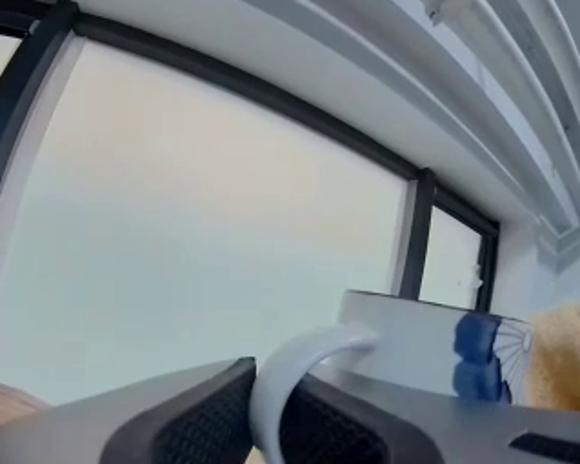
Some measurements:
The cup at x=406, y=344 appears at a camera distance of 3.9 inches.
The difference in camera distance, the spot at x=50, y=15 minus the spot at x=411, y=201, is -30.7 inches.
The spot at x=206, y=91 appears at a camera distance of 34.6 inches.
